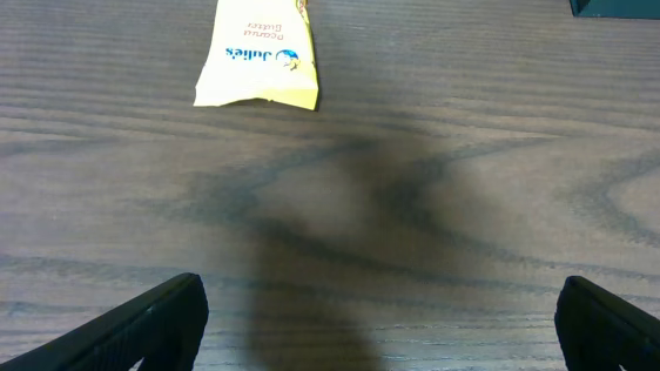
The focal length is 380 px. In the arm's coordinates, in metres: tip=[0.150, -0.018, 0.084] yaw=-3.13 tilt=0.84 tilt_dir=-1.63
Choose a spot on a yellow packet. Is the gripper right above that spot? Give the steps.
Yellow packet: at (260, 66)
Going straight down, the gripper lands at: (361, 303)
Error right in the image ≈ -0.059 m
Error up in the image ≈ 0.120 m
Image right, in the arm's axes = (cos(yaw), sin(yaw)) = (cos(-3.13), sin(-3.13)) = (-1.000, -0.012)
Image up, in the arm's axes = (-sin(yaw), cos(yaw)) = (0.012, -1.000)
Move = error right * image right + error up * image up = -0.059 * (-1.000, -0.012) + 0.120 * (0.012, -1.000) = (0.060, -0.119) m
New position = tip + move = (0.150, -0.018) + (0.060, -0.119) = (0.210, -0.137) m
Length of the move = sqrt(0.060^2 + (-0.119)^2) = 0.133 m
Lined up (within 0.02 m)? 0.133 >= 0.02, so no
